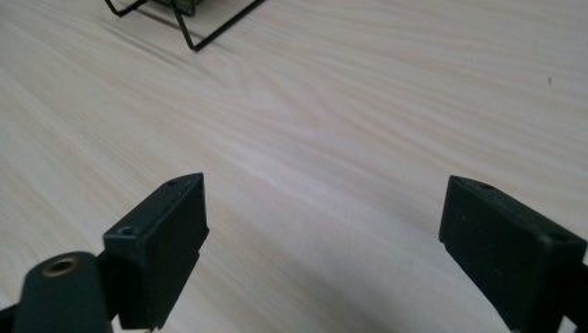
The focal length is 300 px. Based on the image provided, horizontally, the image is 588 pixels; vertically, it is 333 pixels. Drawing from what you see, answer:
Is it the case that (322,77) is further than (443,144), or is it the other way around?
(322,77)

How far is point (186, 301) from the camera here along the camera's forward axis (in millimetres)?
139

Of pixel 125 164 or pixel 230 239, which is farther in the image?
pixel 125 164

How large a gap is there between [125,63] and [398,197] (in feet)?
0.76

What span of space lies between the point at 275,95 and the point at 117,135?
0.11 m

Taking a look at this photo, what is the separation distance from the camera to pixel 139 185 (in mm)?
175

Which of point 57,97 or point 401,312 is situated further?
point 57,97

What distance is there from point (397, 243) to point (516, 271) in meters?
0.08

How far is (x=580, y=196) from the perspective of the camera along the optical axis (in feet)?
0.49

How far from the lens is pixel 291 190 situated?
0.544 ft

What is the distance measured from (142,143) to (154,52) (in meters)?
0.10

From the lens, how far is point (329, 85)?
0.683ft

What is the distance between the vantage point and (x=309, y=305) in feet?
0.44

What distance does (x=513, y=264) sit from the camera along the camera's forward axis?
68mm

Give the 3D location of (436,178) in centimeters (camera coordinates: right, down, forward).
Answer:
(7.7, 0.7, 16.3)

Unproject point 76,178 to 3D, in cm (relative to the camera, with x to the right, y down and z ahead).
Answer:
(-13.2, 0.7, 18.2)

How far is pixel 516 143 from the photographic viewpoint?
6.71 inches

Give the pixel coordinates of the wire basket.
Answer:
(187, 21)
